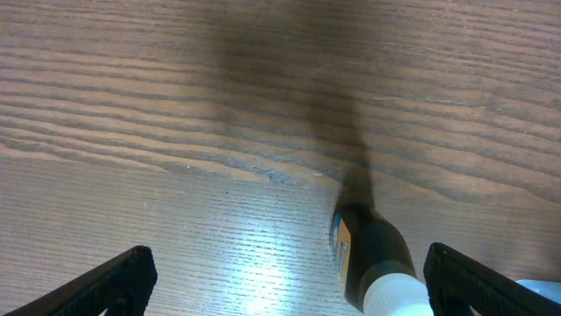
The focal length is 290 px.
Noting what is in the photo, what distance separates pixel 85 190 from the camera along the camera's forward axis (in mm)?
217

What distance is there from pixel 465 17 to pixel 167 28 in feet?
0.709

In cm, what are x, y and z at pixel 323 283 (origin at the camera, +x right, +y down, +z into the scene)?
(3.1, 9.7, 21.9)

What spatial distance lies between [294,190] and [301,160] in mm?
23

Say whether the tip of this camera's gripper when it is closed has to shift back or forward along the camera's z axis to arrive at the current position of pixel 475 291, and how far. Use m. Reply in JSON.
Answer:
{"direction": "back", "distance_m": 0.025}

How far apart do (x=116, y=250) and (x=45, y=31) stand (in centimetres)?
17.3

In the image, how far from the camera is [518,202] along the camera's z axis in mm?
212

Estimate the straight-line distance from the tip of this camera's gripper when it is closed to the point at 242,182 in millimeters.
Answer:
124

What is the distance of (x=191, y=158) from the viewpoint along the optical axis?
8.43 inches

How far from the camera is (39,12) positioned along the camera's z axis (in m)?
0.209

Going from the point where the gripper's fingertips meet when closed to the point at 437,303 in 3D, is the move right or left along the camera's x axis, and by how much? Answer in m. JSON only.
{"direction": "right", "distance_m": 0.049}

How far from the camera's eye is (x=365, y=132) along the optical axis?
210mm

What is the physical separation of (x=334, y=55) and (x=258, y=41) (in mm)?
57

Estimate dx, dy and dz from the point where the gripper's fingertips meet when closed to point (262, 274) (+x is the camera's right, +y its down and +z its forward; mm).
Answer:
(-15, 55, 124)

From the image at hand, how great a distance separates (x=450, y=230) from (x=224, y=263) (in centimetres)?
17.4

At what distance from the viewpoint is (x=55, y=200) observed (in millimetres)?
218

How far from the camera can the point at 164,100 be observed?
211mm

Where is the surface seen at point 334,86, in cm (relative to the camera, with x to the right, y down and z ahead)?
(3.8, -5.3, 20.8)

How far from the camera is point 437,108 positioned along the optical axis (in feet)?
0.683

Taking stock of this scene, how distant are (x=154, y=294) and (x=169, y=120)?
13.6cm

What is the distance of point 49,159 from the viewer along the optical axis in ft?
0.709

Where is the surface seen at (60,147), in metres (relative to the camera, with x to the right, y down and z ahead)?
(-0.170, -0.009, 0.215)
